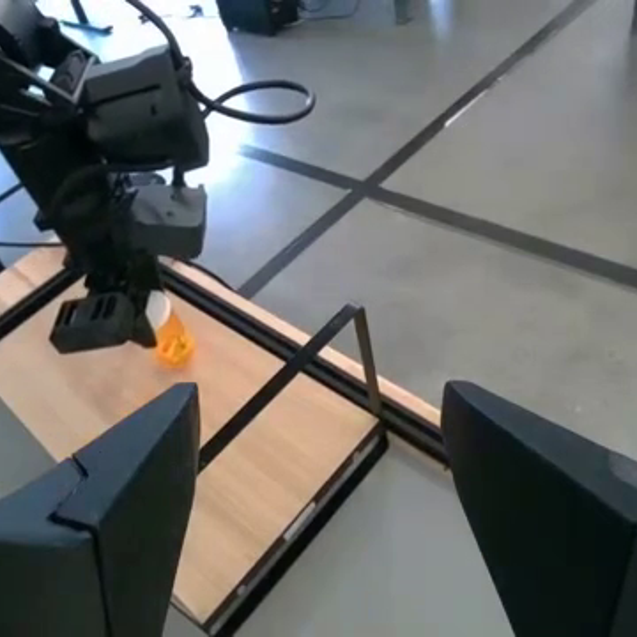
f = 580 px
The left/right gap between the gripper fingers and the small bottle measures 109 millimeters to the left.
Moving straight along its axis, the tool tip reaches the level of the small bottle after 393 millimeters.
